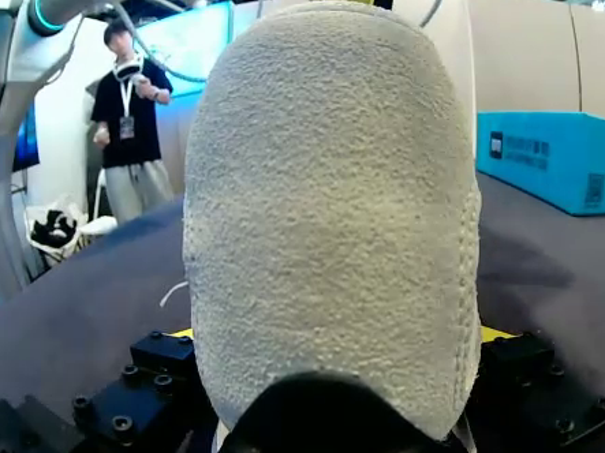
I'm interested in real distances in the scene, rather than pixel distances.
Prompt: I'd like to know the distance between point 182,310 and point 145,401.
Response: Around 12.8 cm, point to point.

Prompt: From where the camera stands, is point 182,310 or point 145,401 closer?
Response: Point 145,401 is closest.

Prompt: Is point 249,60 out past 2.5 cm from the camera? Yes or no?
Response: Yes

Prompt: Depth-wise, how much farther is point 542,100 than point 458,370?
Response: 117.6 cm farther.

